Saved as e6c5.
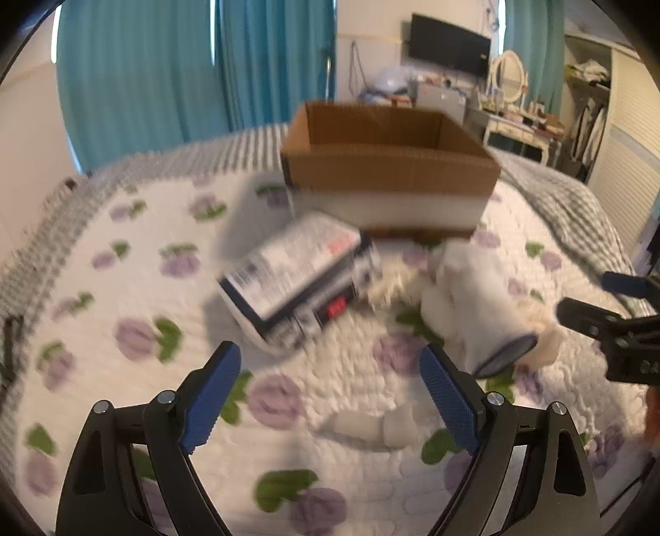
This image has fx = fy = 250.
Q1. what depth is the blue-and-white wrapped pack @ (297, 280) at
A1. The image puts the blue-and-white wrapped pack @ (297, 280) at a depth of 17.5 centimeters.

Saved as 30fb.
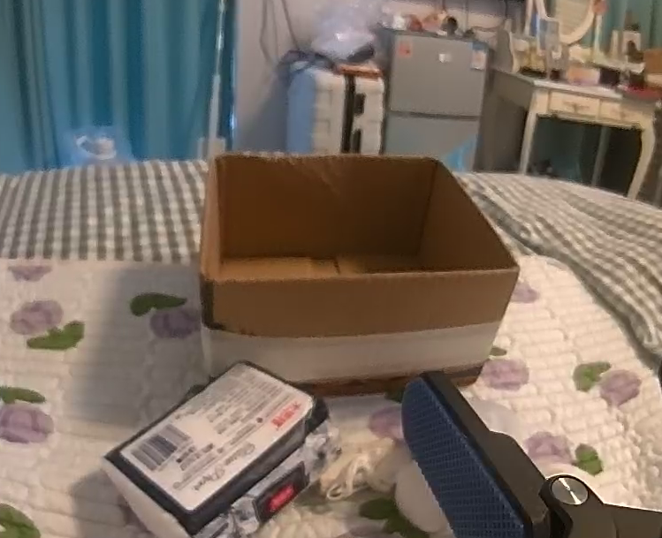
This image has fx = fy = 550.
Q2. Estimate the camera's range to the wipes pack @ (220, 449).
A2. The wipes pack @ (220, 449) is at a depth of 27.9 centimeters.

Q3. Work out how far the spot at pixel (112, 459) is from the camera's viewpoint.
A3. In camera coordinates, the spot at pixel (112, 459) has a depth of 27.6 centimeters.

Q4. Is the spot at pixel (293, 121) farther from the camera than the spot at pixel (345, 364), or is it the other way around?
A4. From the camera's viewpoint, the farther of the spot at pixel (293, 121) and the spot at pixel (345, 364) is the spot at pixel (293, 121).

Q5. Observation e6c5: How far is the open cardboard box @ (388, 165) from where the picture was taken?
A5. The depth of the open cardboard box @ (388, 165) is 20.1 centimeters.

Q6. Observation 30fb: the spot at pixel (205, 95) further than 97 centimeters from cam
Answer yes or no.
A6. Yes

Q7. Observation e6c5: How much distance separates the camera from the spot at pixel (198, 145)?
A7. The range from the camera to the spot at pixel (198, 145) is 50.9 centimeters.

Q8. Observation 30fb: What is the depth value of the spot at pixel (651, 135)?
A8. Looking through the camera, the spot at pixel (651, 135) is about 208.6 centimeters away.

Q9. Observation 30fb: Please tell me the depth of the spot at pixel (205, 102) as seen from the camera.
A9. Seen from the camera, the spot at pixel (205, 102) lies at a depth of 213.4 centimeters.

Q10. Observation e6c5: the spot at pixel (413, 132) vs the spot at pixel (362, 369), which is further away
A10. Of the spot at pixel (413, 132) and the spot at pixel (362, 369), the more distant from the viewpoint is the spot at pixel (413, 132).

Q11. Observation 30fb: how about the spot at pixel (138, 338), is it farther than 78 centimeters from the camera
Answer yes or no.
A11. No

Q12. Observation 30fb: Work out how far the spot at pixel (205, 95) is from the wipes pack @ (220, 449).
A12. The spot at pixel (205, 95) and the wipes pack @ (220, 449) are 206.6 centimeters apart.

